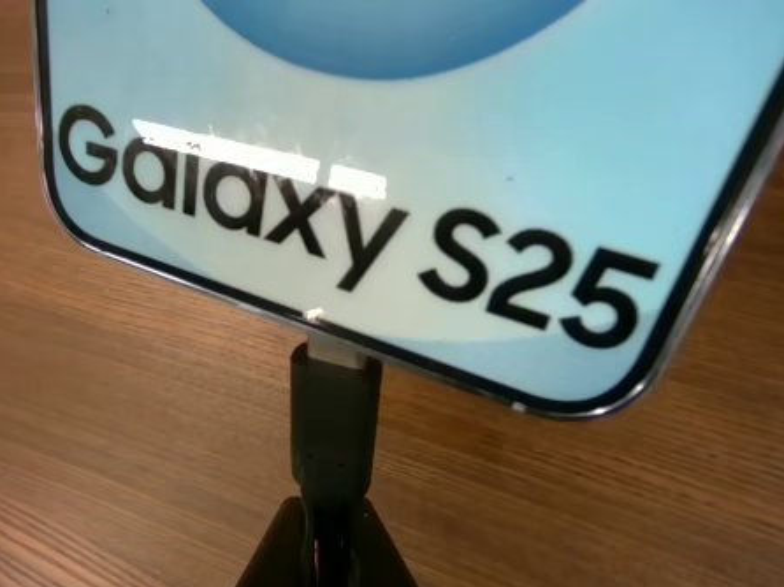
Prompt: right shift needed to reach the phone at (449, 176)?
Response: Yes.

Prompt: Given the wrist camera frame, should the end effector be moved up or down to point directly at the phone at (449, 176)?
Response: Up.

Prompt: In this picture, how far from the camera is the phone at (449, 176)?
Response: 0.052 m.

